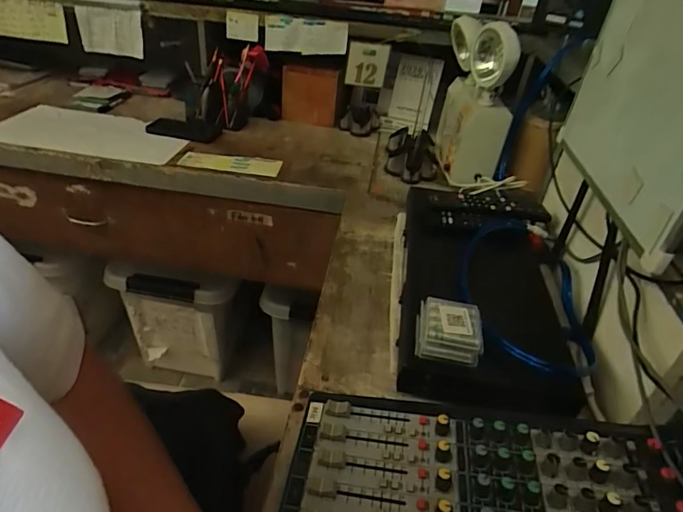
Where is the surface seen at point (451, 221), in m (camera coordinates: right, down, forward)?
(0.164, -0.052, 0.687)

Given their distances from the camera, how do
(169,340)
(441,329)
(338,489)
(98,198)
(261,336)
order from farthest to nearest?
(261,336) → (169,340) → (98,198) → (441,329) → (338,489)

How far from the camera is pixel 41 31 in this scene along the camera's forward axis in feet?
3.670

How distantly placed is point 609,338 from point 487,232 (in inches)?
7.87

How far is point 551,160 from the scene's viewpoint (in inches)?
33.48

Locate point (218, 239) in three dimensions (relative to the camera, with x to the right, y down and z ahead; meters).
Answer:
(-0.278, -0.038, 1.002)

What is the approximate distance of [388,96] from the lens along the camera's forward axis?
1.190m

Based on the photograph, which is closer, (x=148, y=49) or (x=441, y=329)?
(x=441, y=329)

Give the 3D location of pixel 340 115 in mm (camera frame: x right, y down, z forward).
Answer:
(-4, -374, 1198)

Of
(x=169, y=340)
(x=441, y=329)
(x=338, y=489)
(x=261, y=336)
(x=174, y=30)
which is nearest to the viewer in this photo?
(x=338, y=489)

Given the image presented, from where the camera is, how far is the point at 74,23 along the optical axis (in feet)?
3.627

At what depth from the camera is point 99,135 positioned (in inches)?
42.42

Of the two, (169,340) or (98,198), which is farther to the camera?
(169,340)

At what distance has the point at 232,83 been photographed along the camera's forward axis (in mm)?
1066

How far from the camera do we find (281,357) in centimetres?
129.8

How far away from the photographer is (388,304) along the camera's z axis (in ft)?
2.035

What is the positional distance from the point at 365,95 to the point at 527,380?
923mm

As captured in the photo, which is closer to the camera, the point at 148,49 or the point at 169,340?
the point at 148,49

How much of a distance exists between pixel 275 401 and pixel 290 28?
817mm

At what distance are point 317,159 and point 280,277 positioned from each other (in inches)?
11.23

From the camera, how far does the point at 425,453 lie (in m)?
0.380

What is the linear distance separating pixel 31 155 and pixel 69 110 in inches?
9.13

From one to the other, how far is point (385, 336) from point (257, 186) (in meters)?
0.473
